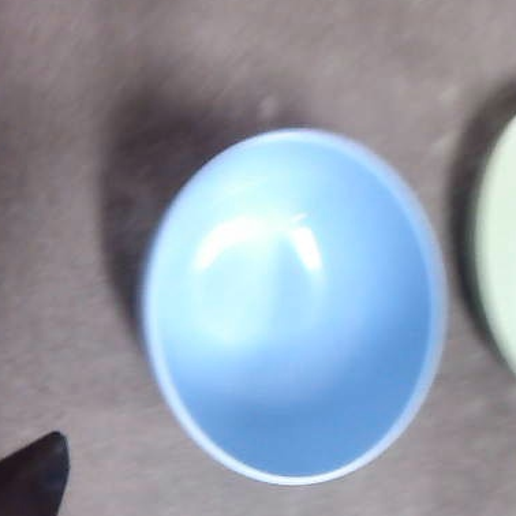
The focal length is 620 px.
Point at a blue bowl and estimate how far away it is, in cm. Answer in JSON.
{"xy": [294, 313], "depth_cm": 29.5}
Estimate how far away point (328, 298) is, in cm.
30.0
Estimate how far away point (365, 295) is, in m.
0.30
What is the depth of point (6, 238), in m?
0.23
